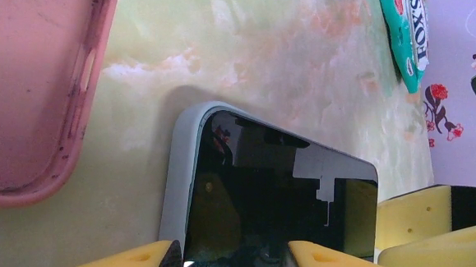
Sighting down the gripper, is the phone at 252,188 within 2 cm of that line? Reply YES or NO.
YES

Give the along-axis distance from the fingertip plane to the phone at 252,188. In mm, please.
27

